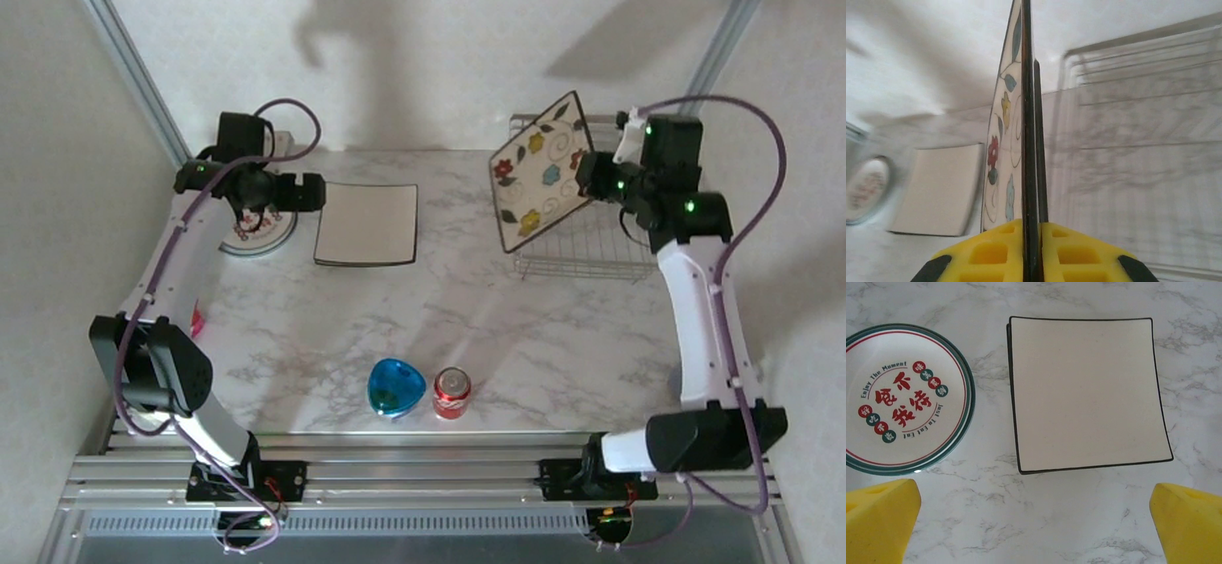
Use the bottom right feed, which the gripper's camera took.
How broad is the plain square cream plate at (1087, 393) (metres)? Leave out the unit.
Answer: 0.217
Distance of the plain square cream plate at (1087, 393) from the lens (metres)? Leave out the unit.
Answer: 0.337
